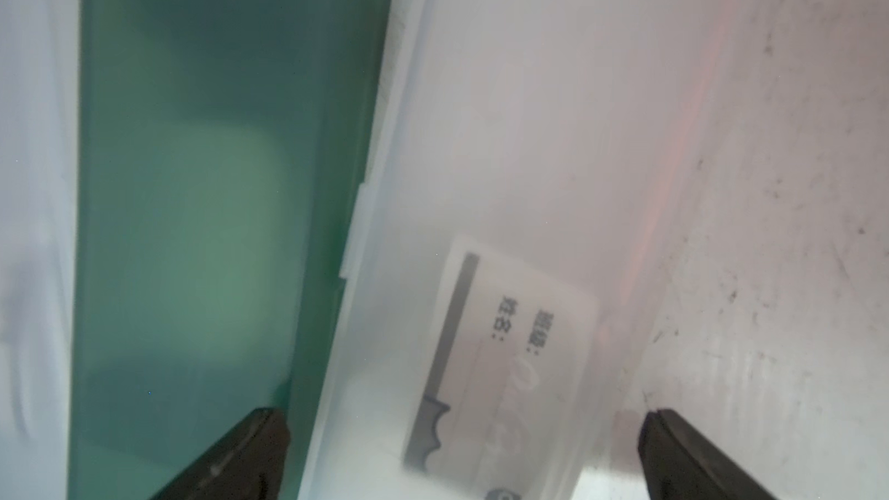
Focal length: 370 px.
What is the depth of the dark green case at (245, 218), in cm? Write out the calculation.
Real size ≈ 7.9 cm
Edge pixels: (78, 215), (348, 221)
Size in the image = √((348 - 78)² + (221 - 215)²) = 270 px
Distance = focal length · real size / size in the image = 370 · 7.9 / 270 = 10.8 cm
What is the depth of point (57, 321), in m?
0.123
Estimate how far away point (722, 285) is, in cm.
10.5
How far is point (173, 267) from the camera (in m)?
0.105
